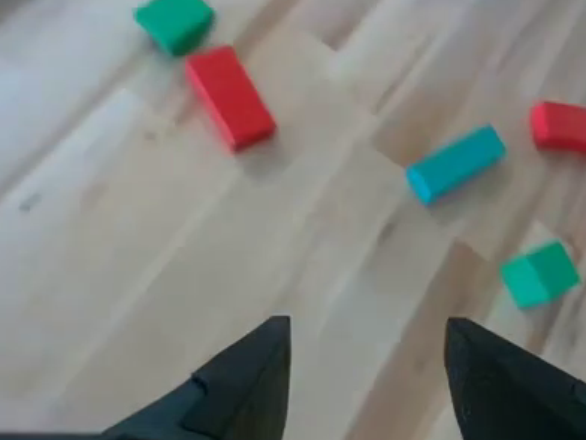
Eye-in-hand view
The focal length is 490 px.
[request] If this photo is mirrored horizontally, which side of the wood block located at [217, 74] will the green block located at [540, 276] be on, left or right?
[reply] left
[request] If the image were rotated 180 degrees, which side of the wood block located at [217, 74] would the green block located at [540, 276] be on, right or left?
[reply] left
